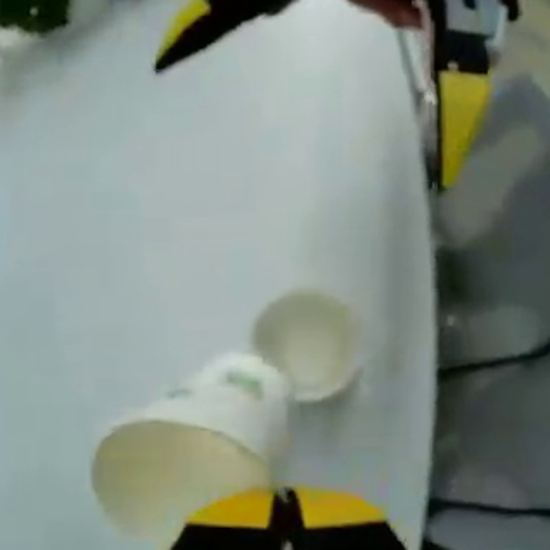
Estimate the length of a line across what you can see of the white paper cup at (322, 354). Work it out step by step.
Physical size ~ 7.2 cm
Endpoints: (279, 299), (347, 385)
Apparent size = sqrt((347 - 279)**2 + (385 - 299)**2) = 110 px
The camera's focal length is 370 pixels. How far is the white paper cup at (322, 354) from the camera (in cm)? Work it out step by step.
Depth = focal length * physical size / apparent size = 370 * 7.2 / 110 = 24.2 cm
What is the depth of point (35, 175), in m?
0.42
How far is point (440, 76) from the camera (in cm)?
10.5
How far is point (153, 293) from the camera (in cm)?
37.3
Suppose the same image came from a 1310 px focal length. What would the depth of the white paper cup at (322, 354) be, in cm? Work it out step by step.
Depth = focal length * physical size / apparent size = 1310 * 7.2 / 110 = 85.7 cm
